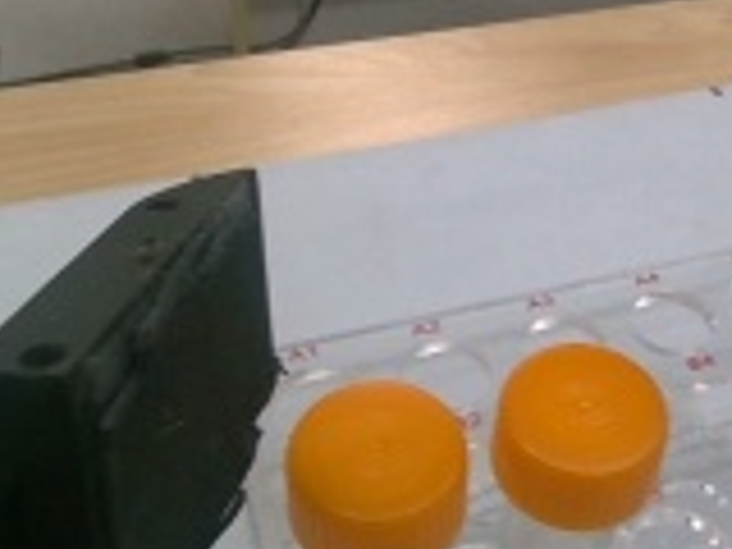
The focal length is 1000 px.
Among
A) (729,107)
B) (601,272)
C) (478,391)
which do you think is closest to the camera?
(478,391)

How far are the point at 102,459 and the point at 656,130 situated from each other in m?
0.321

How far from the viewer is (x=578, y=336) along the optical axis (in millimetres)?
194

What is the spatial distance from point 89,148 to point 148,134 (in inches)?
0.85

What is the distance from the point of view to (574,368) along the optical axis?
0.396ft

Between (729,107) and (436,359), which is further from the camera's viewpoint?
(729,107)

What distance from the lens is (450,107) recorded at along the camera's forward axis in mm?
401

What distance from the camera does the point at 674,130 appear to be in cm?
35.6

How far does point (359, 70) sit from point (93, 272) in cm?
35.5

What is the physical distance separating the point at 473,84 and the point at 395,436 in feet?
1.040

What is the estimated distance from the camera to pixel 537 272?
30.5 cm

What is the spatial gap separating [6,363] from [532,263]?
0.829 ft

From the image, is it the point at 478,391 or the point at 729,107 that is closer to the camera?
the point at 478,391

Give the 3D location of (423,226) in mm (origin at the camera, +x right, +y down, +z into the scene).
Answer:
(19, -16, 322)

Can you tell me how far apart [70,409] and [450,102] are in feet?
1.155

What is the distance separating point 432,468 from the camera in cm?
11.3

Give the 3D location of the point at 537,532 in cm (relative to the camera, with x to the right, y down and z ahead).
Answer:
(2.1, 3.2, 12.2)

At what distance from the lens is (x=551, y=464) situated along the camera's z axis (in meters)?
0.112

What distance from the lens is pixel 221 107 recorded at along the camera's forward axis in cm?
40.6

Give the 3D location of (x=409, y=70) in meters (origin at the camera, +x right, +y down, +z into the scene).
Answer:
(0.019, -0.087, 0.422)

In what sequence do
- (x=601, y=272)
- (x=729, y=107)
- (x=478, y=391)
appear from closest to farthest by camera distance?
(x=478, y=391)
(x=601, y=272)
(x=729, y=107)

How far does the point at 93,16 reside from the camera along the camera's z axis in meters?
1.748
